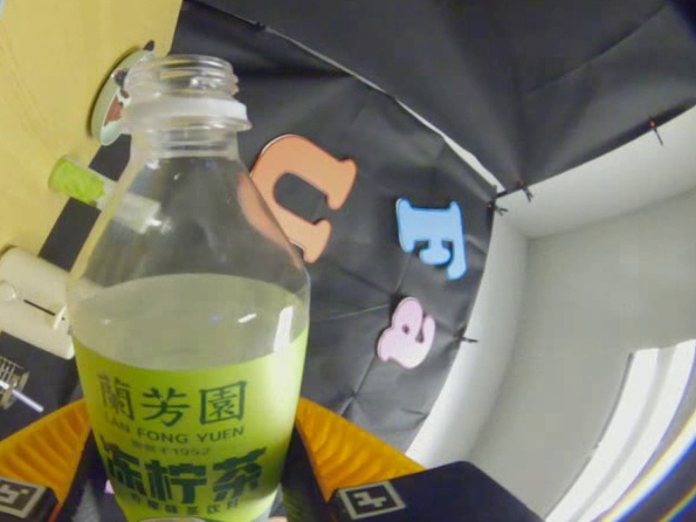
The distance between the lens and the surface at x=91, y=197 is 45.0 centimetres.
Taking the surface at x=26, y=177 as the reference, the surface at x=431, y=281 is farther away by 84.8 centimetres.
Of the two, the surface at x=372, y=151 and the surface at x=260, y=435, the farther is the surface at x=372, y=151.
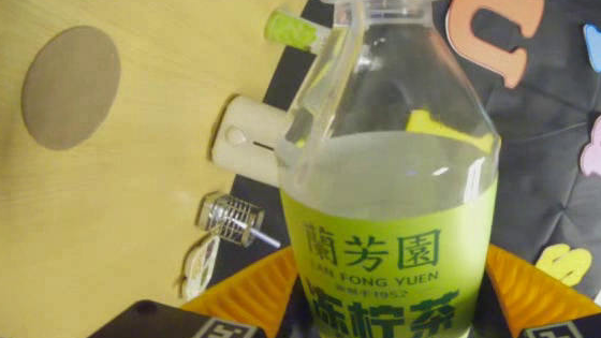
The distance between the lens and the surface at x=480, y=4 is 71.8 centimetres.
Of the two, the surface at x=339, y=231 and the surface at x=565, y=43, the farther is the surface at x=565, y=43.
